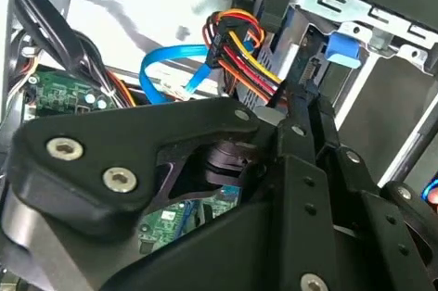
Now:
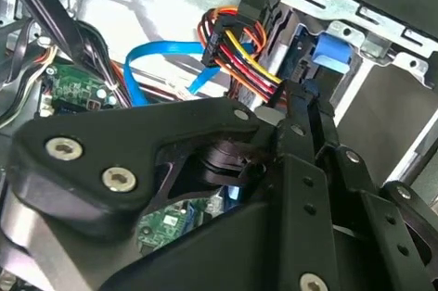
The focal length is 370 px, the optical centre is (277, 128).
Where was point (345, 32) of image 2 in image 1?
[355, 30]
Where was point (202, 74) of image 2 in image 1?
[199, 72]
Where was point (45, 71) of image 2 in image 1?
[28, 81]
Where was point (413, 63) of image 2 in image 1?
[414, 53]
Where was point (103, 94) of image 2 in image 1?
[91, 99]
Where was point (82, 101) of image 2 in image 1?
[69, 108]
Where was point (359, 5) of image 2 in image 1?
[371, 6]
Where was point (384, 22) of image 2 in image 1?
[393, 20]
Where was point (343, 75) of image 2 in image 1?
[351, 69]
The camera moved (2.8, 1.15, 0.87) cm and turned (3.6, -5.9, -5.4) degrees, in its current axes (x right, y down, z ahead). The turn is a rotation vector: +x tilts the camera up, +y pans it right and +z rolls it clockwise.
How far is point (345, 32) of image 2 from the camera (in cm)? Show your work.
Match in image 1: (355, 30)
Lens distortion: small
Corrected for the turn = (355, 30) rotated by (-3.6, 5.9, 5.4) degrees = (402, 62)
Parallax in x = 402 - 345 = 57 px
Pixels from centre = 402 - 277 = 125 px
Depth = (focal length · move right - pixels from centre · move ahead) / parallax = (370 · 2.8 - 125 · 0.87) / 57 = (1036 - 108.75) / 57 = 927.25 / 57 = 16.3 cm
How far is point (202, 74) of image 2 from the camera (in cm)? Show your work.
Match in image 1: (199, 72)
Lens distortion: small
Corrected for the turn = (199, 72) rotated by (-3.6, 5.9, 5.4) degrees = (243, 91)
Parallax in x = 243 - 202 = 41 px
Pixels from centre = 243 - 277 = -34 px
Depth = (focal length · move right - pixels from centre · move ahead) / parallax = (370 · 2.8 - (-34) · 0.87) / 41 = (1036 - (-29.58)) / 41 = 1065.58 / 41 = 26.0 cm
